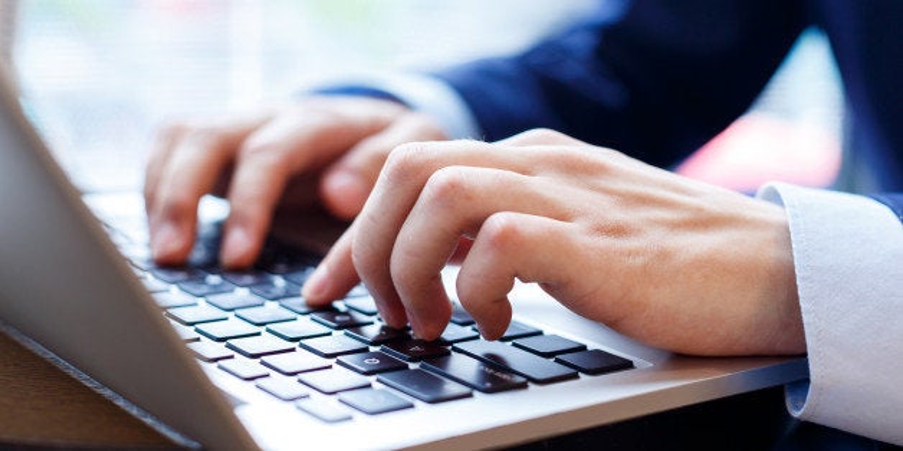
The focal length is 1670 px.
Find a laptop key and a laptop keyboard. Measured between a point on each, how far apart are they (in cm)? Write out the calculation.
Laptop key: pixel (516, 361), depth ~ 48.2 cm
Laptop keyboard: pixel (341, 336), depth ~ 50.9 cm
Offset across the image ~ 5.3 cm
Depth offset = 50.9 - 48.2 = 2.7 cm
Total distance = sqrt(offset across the image**2 + depth offset**2) = sqrt(5.3**2 + 2.7**2) = 5.9 cm
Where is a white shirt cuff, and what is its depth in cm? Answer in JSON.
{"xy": [847, 310], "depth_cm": 50.0}
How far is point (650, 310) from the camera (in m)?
0.499
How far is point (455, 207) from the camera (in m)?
0.498
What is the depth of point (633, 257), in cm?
50.8
